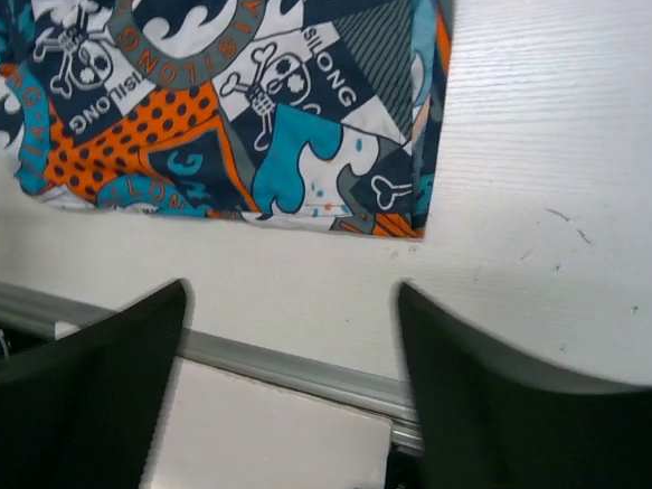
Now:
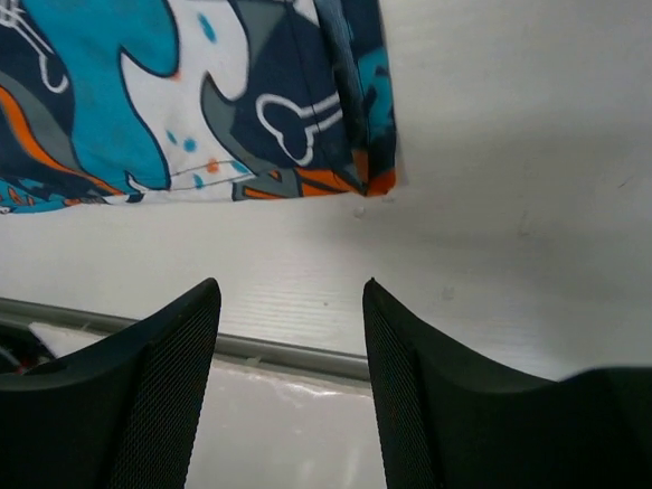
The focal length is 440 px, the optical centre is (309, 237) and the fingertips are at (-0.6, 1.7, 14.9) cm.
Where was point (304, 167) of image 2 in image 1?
[384, 211]
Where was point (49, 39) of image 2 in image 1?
[275, 126]
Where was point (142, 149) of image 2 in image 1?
[294, 187]
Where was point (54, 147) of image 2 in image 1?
[244, 172]
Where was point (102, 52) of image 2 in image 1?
[297, 139]
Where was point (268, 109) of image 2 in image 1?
[377, 181]
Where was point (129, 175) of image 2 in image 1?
[275, 199]
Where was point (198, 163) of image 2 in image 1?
[320, 203]
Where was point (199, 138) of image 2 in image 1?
[327, 191]
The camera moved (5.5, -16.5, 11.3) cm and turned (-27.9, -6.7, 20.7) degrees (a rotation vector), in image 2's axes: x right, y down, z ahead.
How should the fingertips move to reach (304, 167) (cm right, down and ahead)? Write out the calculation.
Same point in image 1: (384, 211)
Lens distortion: small
Without the rotation = (384, 211) rotated by (27.9, 6.7, -20.7) degrees = (396, -74)
Parallax in y = -74 - 167 = -241 px
Pixels from centre = -74 - 237 = -311 px
Depth = (focal length * move down - pixels from centre * move ahead) / parallax = (440 * (-16.5) - (-311) * 11.3) / (-241) = (-7260 - (-3514.3)) / (-241) = -3745.7 / (-241) = 15.5 cm
Right of the camera = (x - centre x) * depth / focal length = (304 - 309) * 15.5 / 440 = -0.2 cm
Down from the camera = (y - centre y) * depth / focal length = (167 - 237) * 15.5 / 440 = -2.5 cm
From the fingertips = (right, down, depth) - fingertips = (-0.2, -2.5, 15.5) - (-0.6, 1.7, 14.9) = (0.4, -4.2, 0.6) cm
Is that point where the fingertips would close? no
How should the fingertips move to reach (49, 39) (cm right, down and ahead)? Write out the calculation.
Same point in image 1: (275, 126)
Lens distortion: small
Without the rotation = (275, 126) rotated by (27.9, 6.7, -20.7) degrees = (230, -134)
Parallax in x = 230 - 49 = 181 px
Pixels from centre = 230 - 309 = -79 px
Depth = (focal length * move right - pixels from centre * move ahead) / parallax = (440 * 5.5 - (-79) * 11.3) / 181 = (2420 - (-892.7)) / 181 = 3312.7 / 181 = 18.3 cm
Right of the camera ≈ -11.0 cm
Down from the camera ≈ -8.3 cm
From the fingertips = (right, down, depth) - fingertips = (-11.0, -8.3, 18.3) - (-0.6, 1.7, 14.9) = (-10.4, -10.0, 3.4) cm
Is that point where the fingertips would close? no
